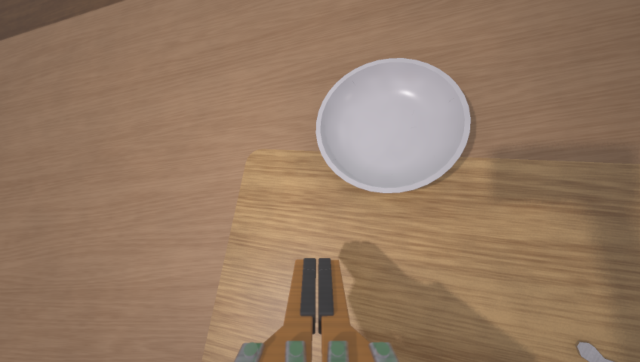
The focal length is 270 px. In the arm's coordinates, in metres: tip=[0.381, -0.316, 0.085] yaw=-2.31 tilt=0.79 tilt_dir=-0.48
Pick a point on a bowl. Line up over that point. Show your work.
Bowl: at (393, 125)
Spot straight below the gripper: (332, 265)
Gap right in the picture ≈ 0.044 m
Gap up in the picture ≈ 0.091 m
Picture right, in the arm's axes = (cos(yaw), sin(yaw)) = (cos(-2.31), sin(-2.31)) = (-0.674, -0.739)
Picture up, in the arm's axes = (-sin(yaw), cos(yaw)) = (0.739, -0.674)
Move = gap right × picture right + gap up × picture up = 0.044 × (-0.674, -0.739) + 0.091 × (0.739, -0.674) = (0.038, -0.094) m
Target = tip + move = (0.381, -0.316) + (0.038, -0.094) = (0.419, -0.410) m
Distance to move = √(0.038² + (-0.094)²) = 0.101 m
Lined up already (within 0.02 m)? 0.101 ≥ 0.02, so no
